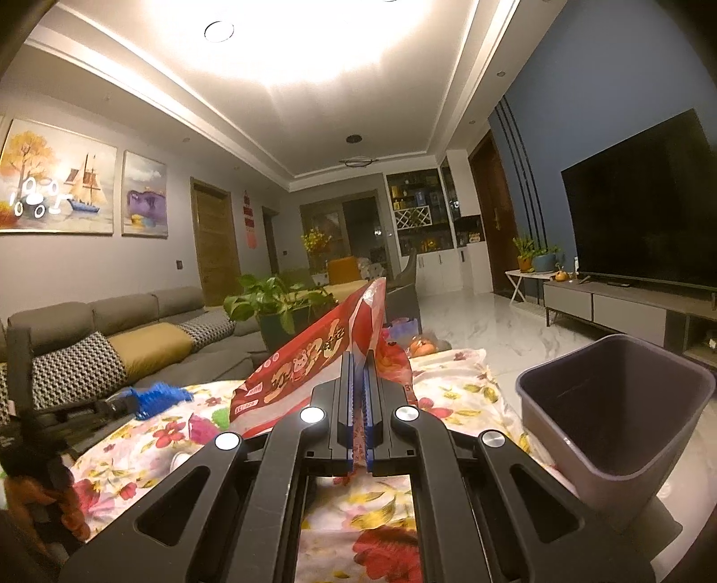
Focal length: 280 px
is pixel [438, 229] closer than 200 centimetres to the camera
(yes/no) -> no
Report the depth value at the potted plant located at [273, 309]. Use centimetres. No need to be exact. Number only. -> 68
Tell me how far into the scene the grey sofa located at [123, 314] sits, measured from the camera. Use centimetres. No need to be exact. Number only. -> 137
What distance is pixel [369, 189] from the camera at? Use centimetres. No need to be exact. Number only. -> 497
